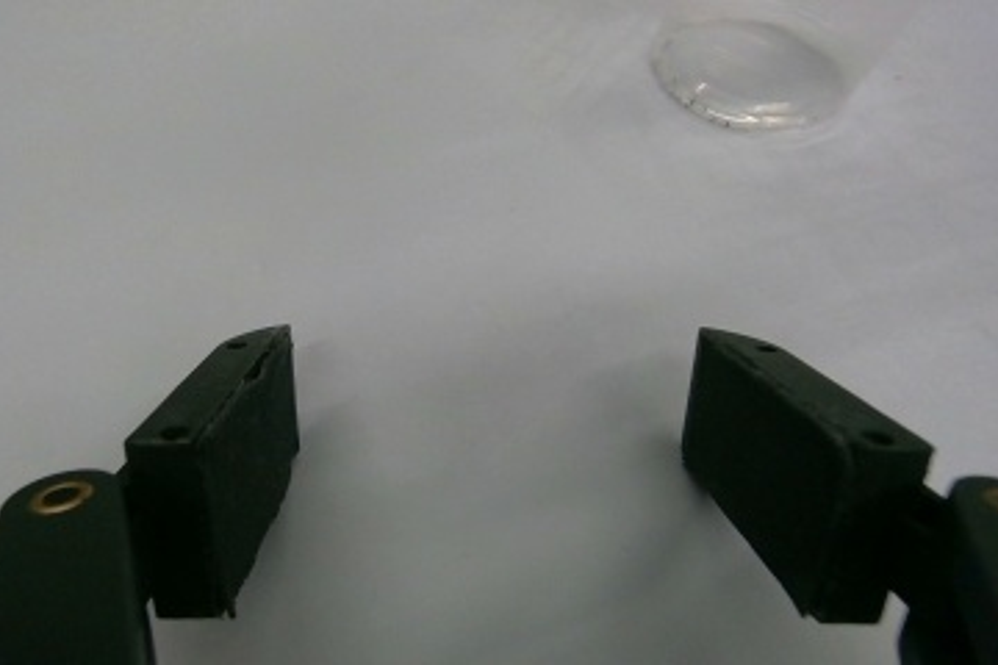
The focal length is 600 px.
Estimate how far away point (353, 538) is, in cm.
10.1
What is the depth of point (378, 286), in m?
0.13
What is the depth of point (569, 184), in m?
0.14
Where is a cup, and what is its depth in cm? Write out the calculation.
Position in the image: (760, 62)
Edges: (652, 65), (871, 65)
Apparent size = 871 − 652 = 219 px
True size ≈ 5.8 cm
Depth = focal length × true size ÷ apparent size = 600 × 5.8 ÷ 219 = 15.9 cm
